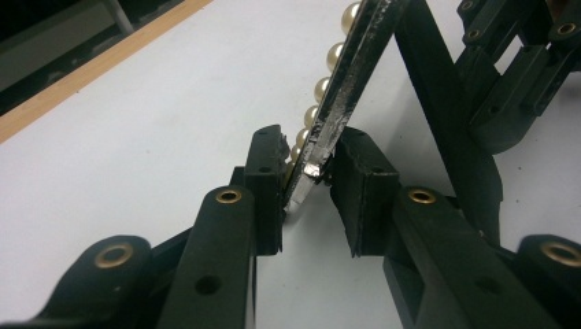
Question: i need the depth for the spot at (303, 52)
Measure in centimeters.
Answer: 29.8 centimeters

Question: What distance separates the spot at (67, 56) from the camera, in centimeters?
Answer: 149.0 centimeters

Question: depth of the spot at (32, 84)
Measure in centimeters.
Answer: 139.1 centimeters

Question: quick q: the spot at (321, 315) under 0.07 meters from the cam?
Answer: no

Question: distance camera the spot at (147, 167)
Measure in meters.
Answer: 0.224 meters

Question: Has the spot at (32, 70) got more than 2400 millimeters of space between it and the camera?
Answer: no

